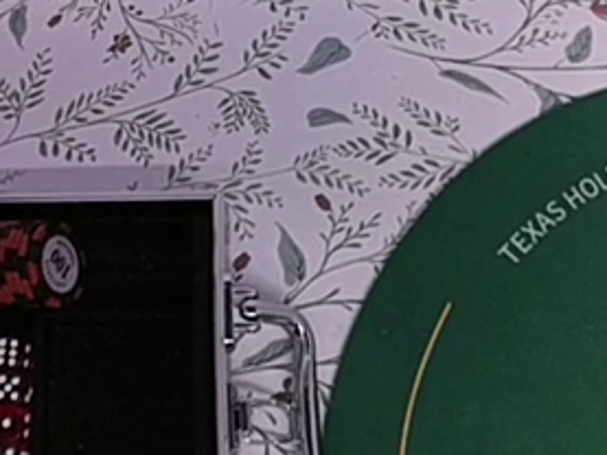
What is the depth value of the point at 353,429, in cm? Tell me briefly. From the lens, the point at 353,429 is about 32.9cm away.
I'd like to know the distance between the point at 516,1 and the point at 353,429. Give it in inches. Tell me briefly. A string stretched from the point at 516,1 to the point at 353,429 would measure 10.4in.
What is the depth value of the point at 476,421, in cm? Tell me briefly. The point at 476,421 sits 32.9cm from the camera.
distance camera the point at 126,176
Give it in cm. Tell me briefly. Looking through the camera, the point at 126,176 is about 37.9cm away.
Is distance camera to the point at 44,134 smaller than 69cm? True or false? true
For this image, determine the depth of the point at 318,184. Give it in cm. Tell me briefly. From the viewpoint of this photo, the point at 318,184 is 37.6cm away.
